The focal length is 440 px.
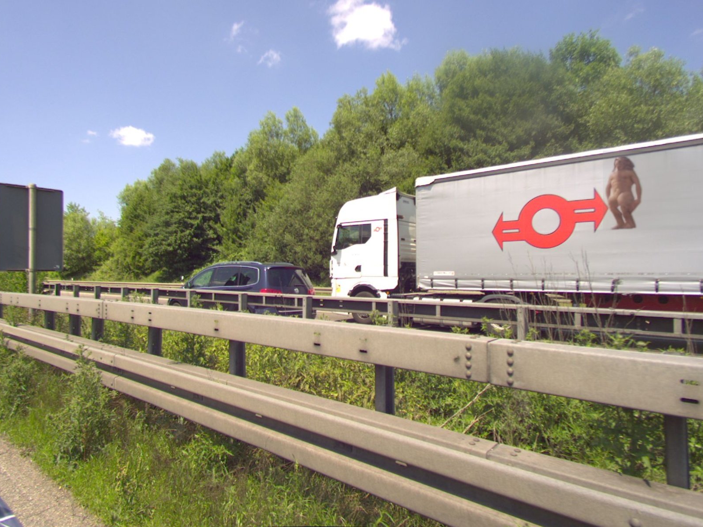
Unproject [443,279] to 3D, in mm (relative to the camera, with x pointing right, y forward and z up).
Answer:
(2330, 11357, -409)

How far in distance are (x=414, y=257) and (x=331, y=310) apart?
6774 millimetres

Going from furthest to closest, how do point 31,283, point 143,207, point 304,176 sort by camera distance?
point 143,207, point 304,176, point 31,283

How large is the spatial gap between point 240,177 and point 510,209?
3855 cm

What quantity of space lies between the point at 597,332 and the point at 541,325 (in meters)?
0.46

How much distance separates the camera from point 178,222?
1630 inches

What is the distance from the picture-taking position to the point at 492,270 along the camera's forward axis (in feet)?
34.7

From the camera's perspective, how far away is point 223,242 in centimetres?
4070

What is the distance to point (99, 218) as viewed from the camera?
6498cm

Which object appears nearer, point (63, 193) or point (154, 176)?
point (63, 193)

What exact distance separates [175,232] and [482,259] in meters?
35.1

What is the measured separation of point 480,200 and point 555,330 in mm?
10184

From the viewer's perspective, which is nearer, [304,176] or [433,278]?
[433,278]

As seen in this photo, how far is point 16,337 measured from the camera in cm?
572

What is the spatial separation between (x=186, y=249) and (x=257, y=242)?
28.5 feet

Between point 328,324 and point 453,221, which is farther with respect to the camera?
point 453,221

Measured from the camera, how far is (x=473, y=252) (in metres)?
13.2

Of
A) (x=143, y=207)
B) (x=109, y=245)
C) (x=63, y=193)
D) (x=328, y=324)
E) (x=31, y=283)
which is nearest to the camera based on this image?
(x=328, y=324)

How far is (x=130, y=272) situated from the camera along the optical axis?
50238 millimetres

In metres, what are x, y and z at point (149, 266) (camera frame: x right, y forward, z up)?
(-20.24, 42.55, -0.33)

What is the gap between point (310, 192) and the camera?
31497 mm

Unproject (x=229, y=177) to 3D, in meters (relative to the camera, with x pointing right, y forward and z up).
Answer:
(-13.00, 45.93, 8.94)

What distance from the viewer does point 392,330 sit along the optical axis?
1171 centimetres
